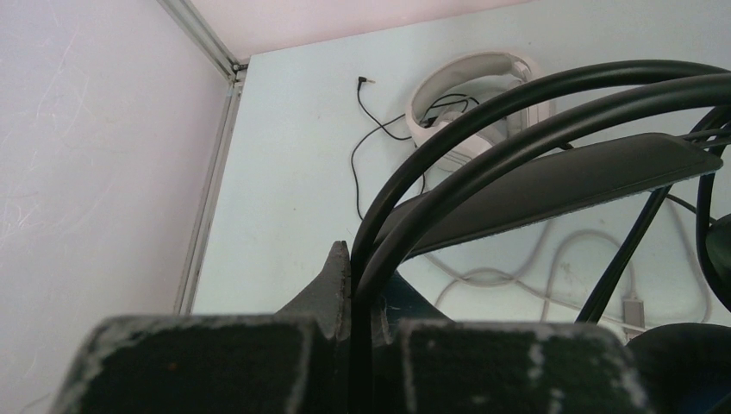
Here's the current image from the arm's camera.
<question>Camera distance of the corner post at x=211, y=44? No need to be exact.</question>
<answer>about 695 millimetres</answer>
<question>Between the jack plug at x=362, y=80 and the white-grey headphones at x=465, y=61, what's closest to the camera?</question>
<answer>the white-grey headphones</answer>
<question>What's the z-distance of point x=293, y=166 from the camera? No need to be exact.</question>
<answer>about 587 millimetres</answer>
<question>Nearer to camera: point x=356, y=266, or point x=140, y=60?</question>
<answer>point x=356, y=266</answer>
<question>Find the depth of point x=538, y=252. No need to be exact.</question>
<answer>about 439 millimetres</answer>
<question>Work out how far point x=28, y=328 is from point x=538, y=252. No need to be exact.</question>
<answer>about 585 millimetres</answer>
